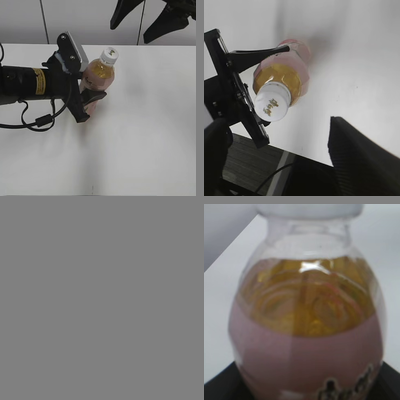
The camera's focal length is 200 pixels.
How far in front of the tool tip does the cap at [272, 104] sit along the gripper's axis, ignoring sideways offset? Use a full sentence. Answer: Looking down the gripper's axis, the fingertips are behind the cap at [272, 104] by 4.8 cm.
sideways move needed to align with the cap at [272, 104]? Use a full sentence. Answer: For the fingers to line up with the cap at [272, 104], the hand should shift 0.4 cm to the left.
